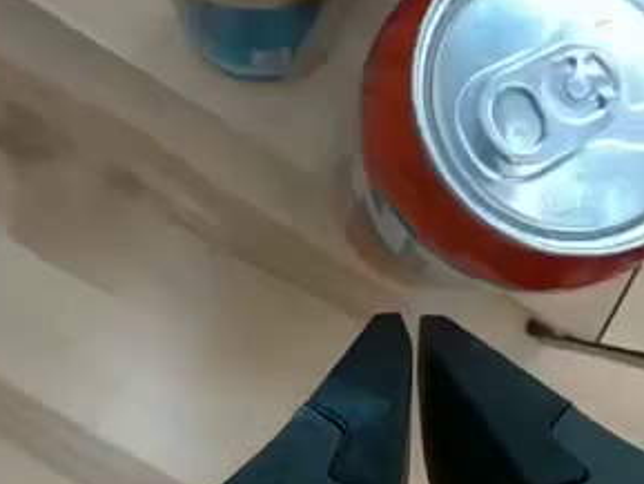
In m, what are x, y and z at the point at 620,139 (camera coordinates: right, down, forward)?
(0.048, -0.016, 0.113)

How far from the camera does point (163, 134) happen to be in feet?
0.906

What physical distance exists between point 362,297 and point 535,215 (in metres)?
0.166

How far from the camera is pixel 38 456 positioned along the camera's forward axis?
0.268 metres

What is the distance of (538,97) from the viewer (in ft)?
0.366

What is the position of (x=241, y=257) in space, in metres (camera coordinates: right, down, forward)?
(-0.030, 0.006, 0.275)

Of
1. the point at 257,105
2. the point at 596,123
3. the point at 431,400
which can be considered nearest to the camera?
the point at 431,400

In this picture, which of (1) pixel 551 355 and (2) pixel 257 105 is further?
(1) pixel 551 355

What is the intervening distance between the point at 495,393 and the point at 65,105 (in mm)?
239

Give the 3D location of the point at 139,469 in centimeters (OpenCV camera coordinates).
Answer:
(-6.6, 8.3, 26.9)

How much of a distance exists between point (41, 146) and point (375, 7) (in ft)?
0.441

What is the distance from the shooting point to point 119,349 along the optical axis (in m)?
0.271

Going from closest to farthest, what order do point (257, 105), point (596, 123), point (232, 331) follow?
point (596, 123) < point (257, 105) < point (232, 331)

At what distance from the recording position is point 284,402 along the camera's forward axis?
272 mm

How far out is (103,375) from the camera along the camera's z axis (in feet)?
0.886

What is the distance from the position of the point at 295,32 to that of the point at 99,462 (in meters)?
0.173

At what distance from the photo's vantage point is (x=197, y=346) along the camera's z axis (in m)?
0.272

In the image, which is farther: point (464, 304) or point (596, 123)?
point (464, 304)

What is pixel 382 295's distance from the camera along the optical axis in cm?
27.6

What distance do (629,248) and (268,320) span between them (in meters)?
0.178

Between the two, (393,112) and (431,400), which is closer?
(431,400)

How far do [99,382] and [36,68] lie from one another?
12.0 centimetres

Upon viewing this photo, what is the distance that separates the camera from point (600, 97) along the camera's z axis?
11.2 centimetres
